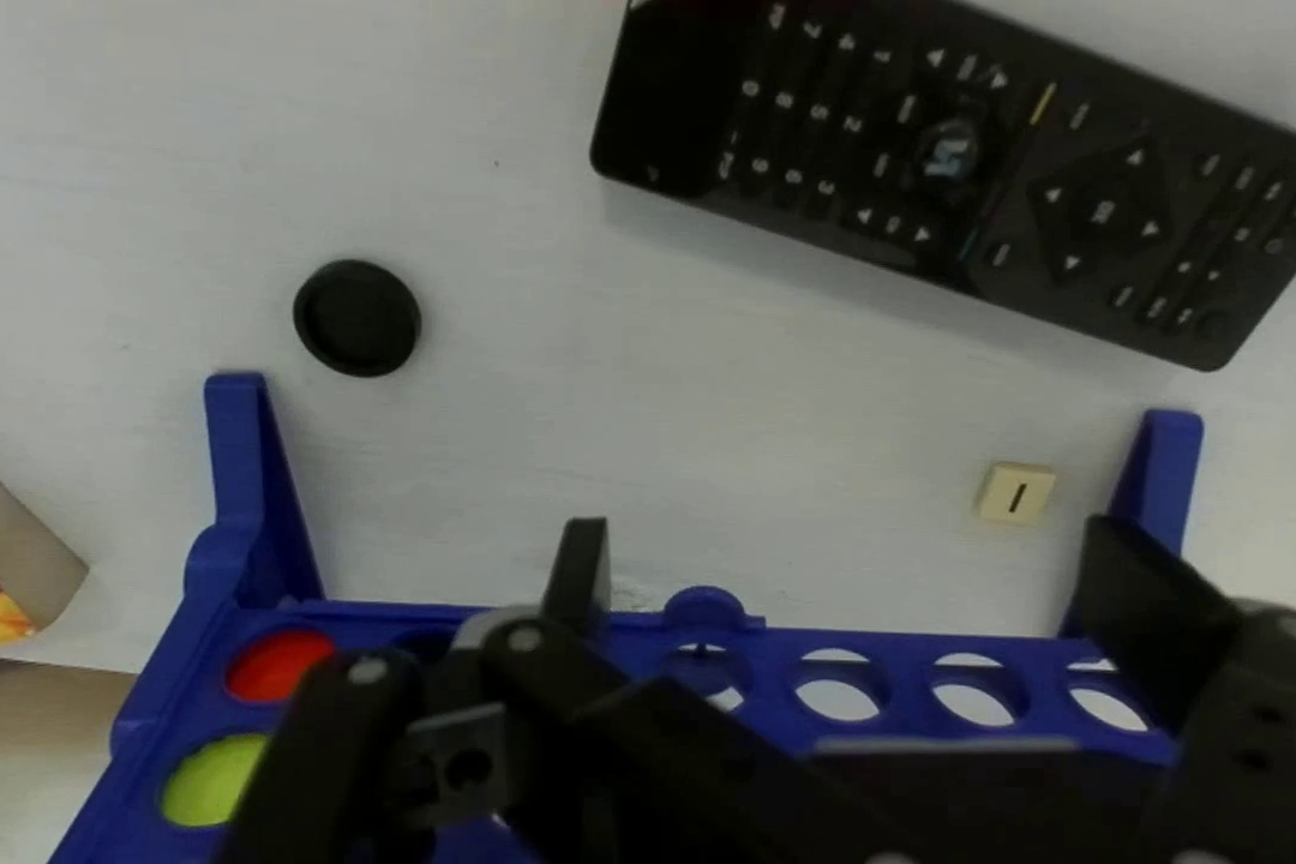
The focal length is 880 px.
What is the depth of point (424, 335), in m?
0.242
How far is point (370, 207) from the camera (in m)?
0.221
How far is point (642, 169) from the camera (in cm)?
19.3
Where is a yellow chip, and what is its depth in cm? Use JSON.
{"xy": [213, 779], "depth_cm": 19.2}
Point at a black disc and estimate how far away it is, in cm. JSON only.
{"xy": [358, 319], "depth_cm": 23.5}
